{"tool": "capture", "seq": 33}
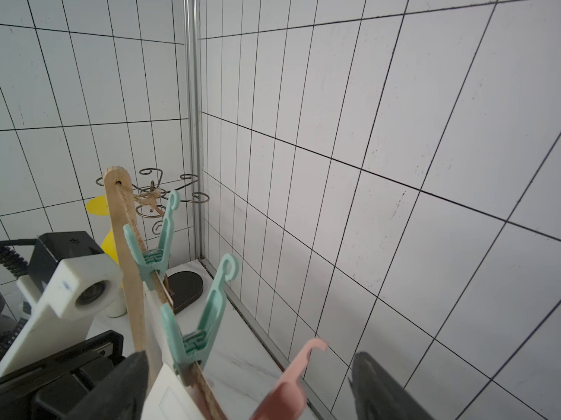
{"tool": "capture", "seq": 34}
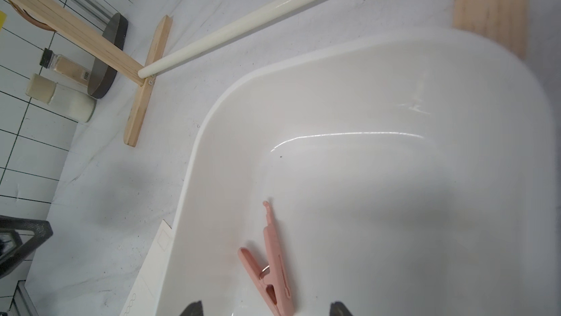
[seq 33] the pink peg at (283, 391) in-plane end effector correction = 0.5 inches to the right, 0.3 inches down
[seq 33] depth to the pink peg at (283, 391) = 3.8 inches
